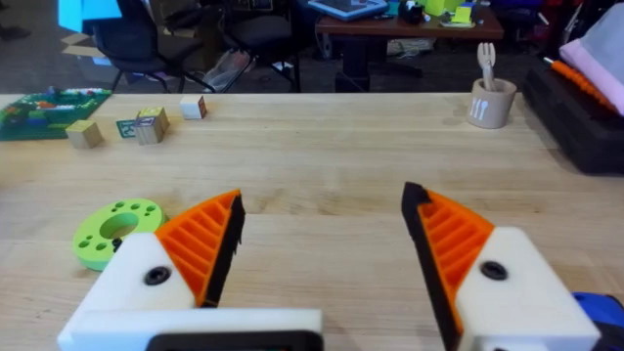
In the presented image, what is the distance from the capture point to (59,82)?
254.1cm

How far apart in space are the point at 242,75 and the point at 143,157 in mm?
1933

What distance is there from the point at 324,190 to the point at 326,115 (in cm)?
21.8

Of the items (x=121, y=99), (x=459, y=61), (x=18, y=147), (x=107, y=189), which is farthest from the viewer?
(x=459, y=61)

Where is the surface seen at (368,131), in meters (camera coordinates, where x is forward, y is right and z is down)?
(0.656, 0.103, -0.081)

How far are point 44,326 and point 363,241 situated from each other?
0.37 meters

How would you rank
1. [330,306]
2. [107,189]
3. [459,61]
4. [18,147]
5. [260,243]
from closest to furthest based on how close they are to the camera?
[330,306] < [260,243] < [107,189] < [18,147] < [459,61]

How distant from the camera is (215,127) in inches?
27.28

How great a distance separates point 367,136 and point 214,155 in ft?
0.89

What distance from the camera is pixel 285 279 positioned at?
1.381 ft

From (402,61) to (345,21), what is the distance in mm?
1203

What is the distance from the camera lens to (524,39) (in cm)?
260.8

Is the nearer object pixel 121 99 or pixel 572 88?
pixel 572 88

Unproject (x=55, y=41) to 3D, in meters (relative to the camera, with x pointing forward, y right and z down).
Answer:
(3.099, -2.214, -1.159)

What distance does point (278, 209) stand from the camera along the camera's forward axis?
1.677 feet

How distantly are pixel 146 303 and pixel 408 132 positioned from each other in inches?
23.14

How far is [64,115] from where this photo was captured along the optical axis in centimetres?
75.5

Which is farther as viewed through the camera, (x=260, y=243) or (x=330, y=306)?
(x=260, y=243)

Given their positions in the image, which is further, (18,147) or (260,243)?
(18,147)

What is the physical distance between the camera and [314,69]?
2.54 meters

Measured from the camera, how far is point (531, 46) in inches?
102.50

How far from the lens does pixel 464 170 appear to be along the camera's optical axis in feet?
1.84

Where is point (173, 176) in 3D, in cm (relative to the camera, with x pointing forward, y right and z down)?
(58.5, -22.5, 0.1)
